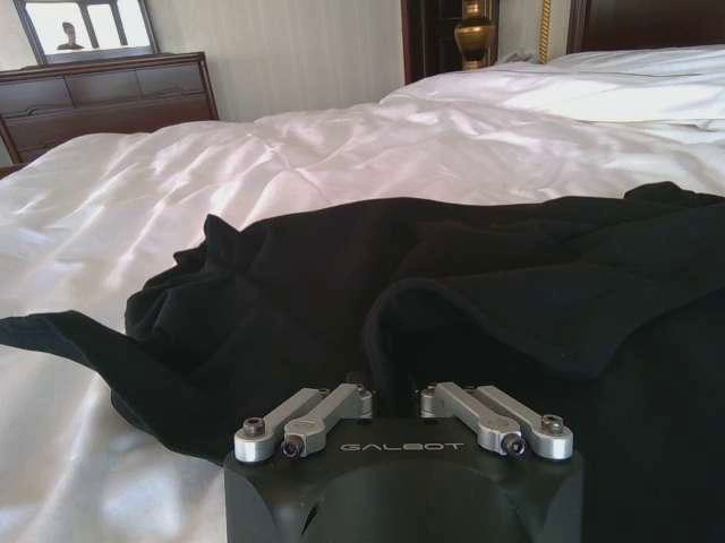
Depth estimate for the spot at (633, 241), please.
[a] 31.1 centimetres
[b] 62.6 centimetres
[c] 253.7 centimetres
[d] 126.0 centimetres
a
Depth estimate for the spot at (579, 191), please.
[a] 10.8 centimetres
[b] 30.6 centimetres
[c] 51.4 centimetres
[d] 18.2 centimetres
c
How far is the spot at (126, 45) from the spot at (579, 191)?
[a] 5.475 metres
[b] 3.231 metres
b
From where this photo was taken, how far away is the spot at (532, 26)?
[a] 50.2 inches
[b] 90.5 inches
b
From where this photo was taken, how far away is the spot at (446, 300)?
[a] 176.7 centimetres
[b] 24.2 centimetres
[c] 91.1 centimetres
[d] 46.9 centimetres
b
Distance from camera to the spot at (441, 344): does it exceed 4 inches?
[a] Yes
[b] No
a
